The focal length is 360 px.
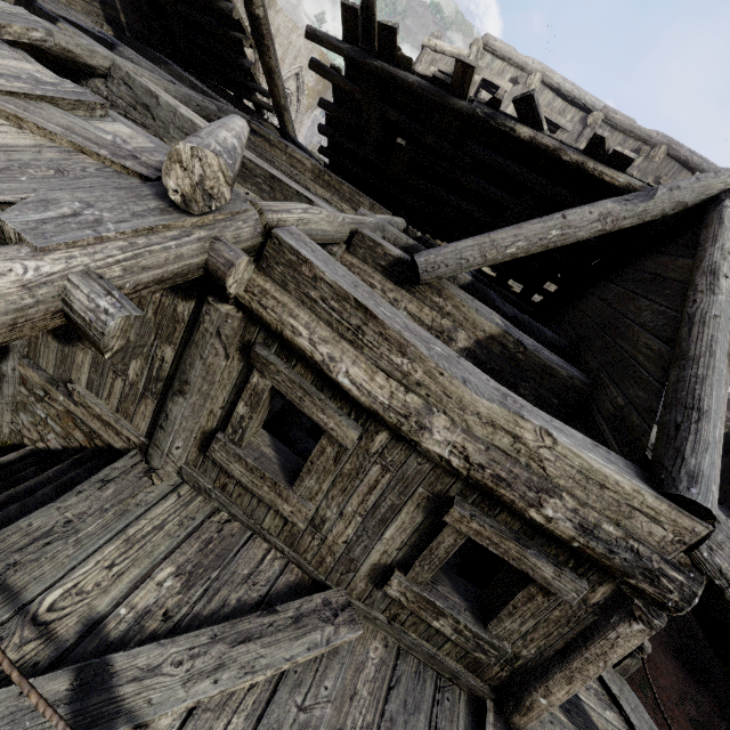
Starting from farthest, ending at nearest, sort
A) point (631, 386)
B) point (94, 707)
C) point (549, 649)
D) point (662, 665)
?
1. point (662, 665)
2. point (631, 386)
3. point (549, 649)
4. point (94, 707)

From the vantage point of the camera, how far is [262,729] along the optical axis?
9.96ft

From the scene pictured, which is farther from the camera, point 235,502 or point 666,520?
point 235,502

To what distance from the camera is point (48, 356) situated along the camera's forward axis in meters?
4.41

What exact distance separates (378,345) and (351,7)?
695 cm

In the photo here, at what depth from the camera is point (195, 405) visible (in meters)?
3.92

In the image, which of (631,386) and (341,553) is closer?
(341,553)

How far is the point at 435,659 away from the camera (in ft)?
13.2

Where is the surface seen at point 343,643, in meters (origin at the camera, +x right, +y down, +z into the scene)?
(-0.22, 2.89, 3.79)

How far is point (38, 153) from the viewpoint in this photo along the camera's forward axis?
244 cm

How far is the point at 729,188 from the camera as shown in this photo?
516 cm

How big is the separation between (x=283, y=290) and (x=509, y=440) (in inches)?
93.8

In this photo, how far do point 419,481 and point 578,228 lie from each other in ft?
13.9

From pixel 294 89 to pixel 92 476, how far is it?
25625mm

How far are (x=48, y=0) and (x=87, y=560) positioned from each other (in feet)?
37.0

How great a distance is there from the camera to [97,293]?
1.93 metres

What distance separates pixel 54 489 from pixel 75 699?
205 cm

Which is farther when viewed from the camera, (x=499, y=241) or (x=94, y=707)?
(x=499, y=241)

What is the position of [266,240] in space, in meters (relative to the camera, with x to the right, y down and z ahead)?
(-0.91, -1.15, 3.37)

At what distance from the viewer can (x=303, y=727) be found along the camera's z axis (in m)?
3.16

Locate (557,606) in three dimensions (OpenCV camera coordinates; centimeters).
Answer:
(180, 226, 343)

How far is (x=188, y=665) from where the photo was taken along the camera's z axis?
3.05 metres

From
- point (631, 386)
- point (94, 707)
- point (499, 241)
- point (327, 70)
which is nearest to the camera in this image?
point (94, 707)
